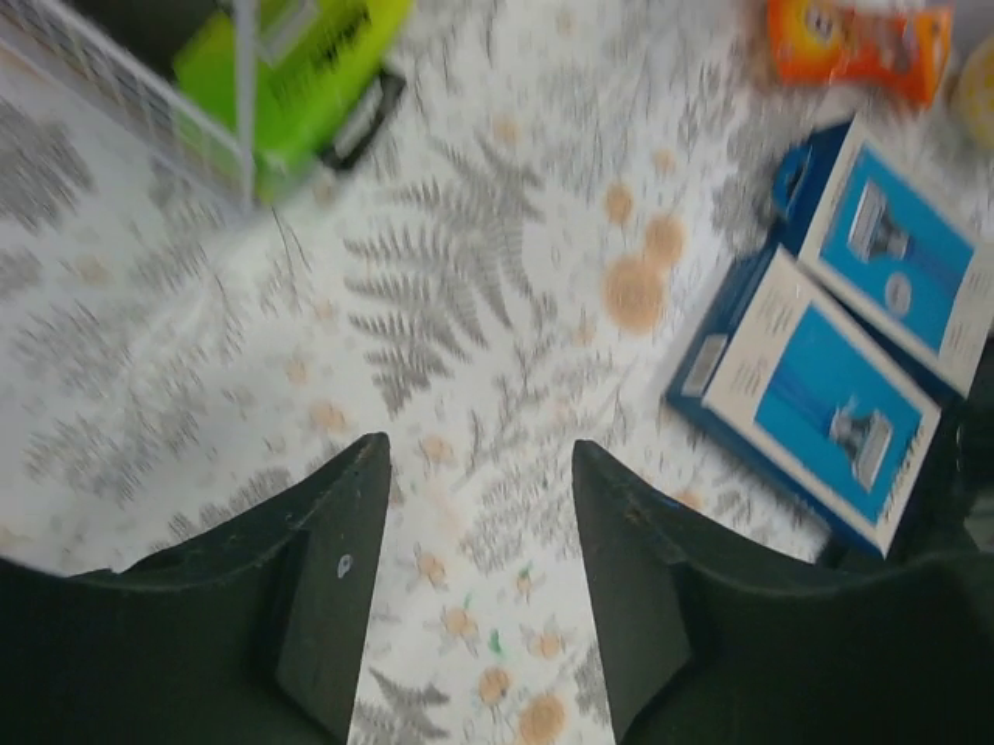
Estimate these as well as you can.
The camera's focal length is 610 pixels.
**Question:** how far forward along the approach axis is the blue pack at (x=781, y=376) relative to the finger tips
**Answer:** approximately 6.2in

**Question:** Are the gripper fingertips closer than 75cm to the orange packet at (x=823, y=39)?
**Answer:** yes

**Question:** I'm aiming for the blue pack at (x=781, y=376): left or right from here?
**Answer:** right

